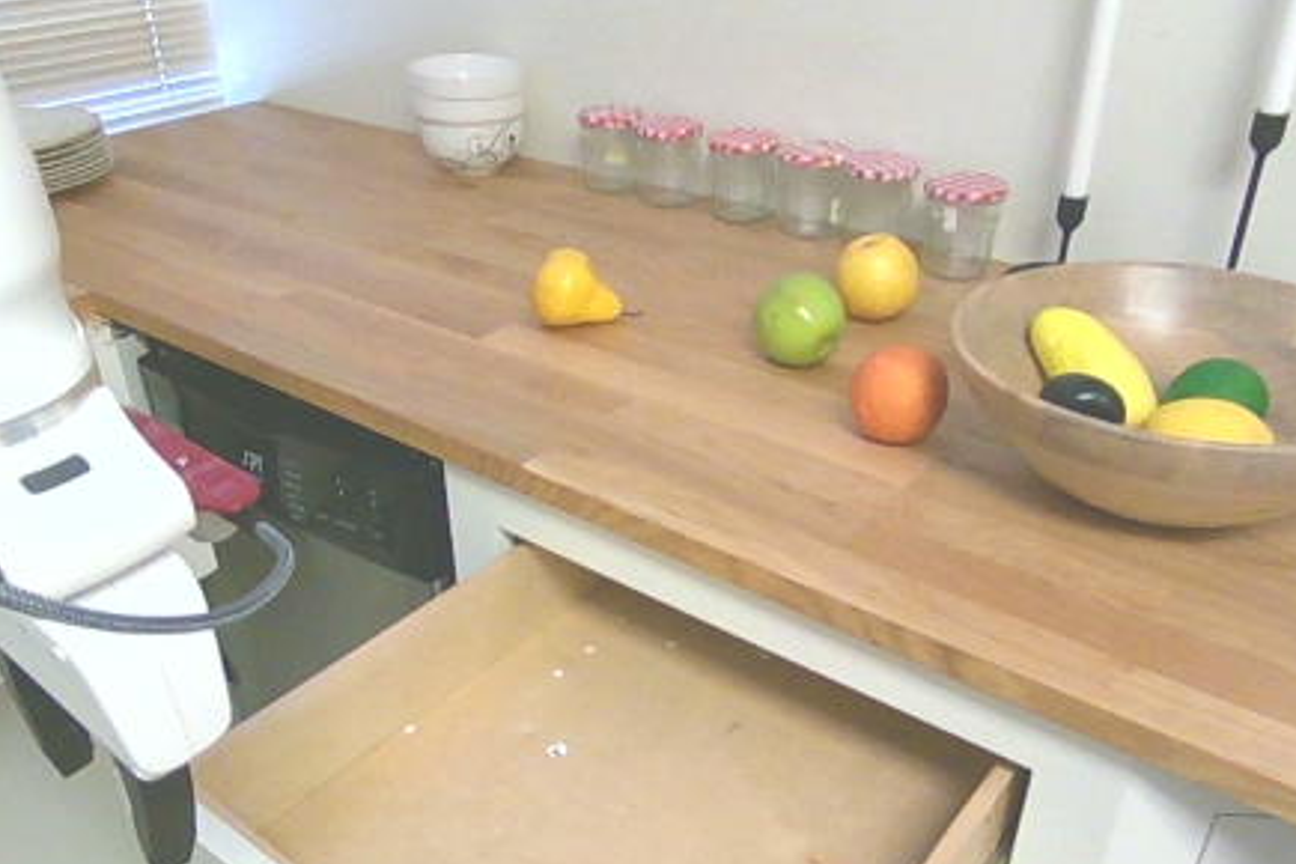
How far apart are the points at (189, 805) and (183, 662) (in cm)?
11.5
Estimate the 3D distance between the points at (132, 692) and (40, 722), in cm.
17.1
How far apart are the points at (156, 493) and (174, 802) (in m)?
0.16
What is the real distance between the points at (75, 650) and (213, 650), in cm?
4.7
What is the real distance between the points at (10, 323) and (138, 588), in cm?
9.5
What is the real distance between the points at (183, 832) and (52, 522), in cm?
18.2
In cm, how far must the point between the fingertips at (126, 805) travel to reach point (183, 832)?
5.2
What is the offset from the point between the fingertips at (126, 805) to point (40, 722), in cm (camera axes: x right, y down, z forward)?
-3.8, -3.9, -0.3
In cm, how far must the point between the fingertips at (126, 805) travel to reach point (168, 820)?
6.0
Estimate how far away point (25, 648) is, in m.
0.45
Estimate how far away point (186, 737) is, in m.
0.41
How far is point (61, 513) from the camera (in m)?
0.37
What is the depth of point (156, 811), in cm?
47.4
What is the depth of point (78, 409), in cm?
40.4
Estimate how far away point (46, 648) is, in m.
0.42
